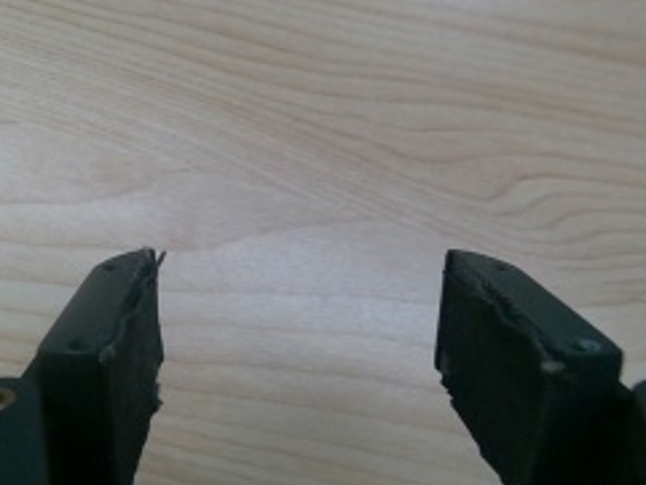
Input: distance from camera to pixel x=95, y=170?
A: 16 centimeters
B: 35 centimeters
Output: A: 16 centimeters
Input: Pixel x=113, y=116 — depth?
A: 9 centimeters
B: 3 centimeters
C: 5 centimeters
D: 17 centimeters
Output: D: 17 centimeters
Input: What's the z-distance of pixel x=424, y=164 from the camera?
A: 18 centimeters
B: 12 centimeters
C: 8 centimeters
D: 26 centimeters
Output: A: 18 centimeters
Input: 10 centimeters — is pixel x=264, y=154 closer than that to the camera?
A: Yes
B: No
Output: B: No
